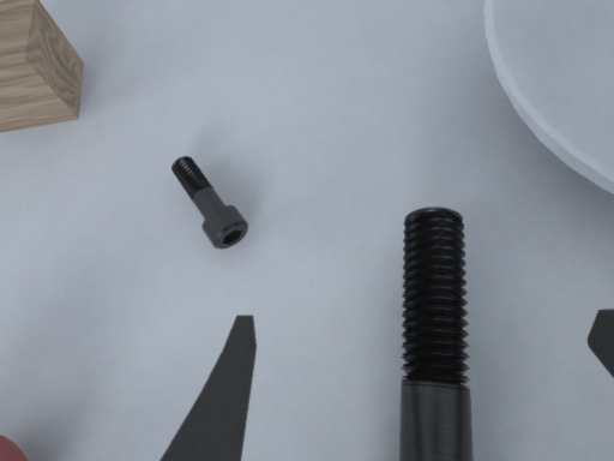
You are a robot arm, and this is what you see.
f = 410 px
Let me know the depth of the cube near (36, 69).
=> 16.6 cm
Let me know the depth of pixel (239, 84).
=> 19.5 cm
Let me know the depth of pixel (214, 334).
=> 14.8 cm
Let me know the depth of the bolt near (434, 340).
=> 11.8 cm
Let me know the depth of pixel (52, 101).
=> 18.0 cm
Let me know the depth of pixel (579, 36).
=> 18.9 cm
